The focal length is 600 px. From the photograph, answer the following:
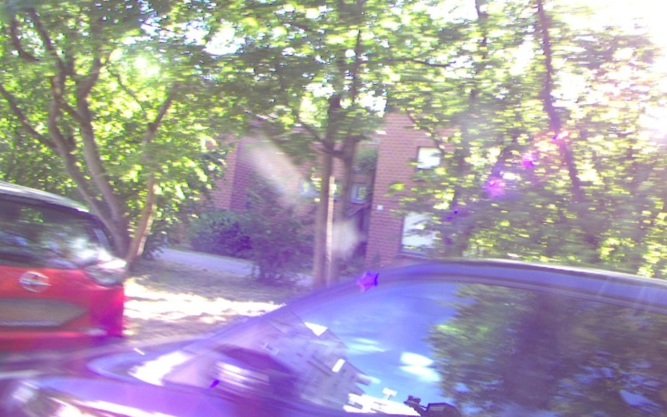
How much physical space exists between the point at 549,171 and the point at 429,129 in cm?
222

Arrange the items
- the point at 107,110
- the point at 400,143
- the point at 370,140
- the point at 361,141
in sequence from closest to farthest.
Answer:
1. the point at 370,140
2. the point at 361,141
3. the point at 107,110
4. the point at 400,143

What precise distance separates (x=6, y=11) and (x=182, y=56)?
5.85ft

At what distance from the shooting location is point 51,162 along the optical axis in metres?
15.0

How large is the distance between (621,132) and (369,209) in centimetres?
1624

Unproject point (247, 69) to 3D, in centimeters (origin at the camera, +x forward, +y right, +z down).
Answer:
(630, -83, -133)

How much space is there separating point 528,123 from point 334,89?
5.63m

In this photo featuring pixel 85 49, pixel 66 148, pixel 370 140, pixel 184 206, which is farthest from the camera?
pixel 184 206

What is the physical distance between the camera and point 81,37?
7.39 metres

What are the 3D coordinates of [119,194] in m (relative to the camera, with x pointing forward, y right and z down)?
(14.25, -4.67, -0.28)

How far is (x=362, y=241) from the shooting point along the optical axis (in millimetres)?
24361

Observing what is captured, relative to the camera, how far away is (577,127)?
8.82 metres

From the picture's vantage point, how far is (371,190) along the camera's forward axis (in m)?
24.1

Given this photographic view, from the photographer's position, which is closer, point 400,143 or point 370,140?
point 370,140

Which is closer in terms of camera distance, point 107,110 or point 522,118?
point 522,118

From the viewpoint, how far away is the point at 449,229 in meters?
7.30

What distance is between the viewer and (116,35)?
5.07m

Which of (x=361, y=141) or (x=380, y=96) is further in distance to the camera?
(x=361, y=141)

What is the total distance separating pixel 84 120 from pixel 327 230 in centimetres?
479

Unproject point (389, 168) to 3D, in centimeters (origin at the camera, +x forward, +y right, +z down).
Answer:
(2299, 218, -143)

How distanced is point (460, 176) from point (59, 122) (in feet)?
25.7

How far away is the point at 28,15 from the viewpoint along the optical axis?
5.03 meters

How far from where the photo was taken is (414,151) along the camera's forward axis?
73.7 ft
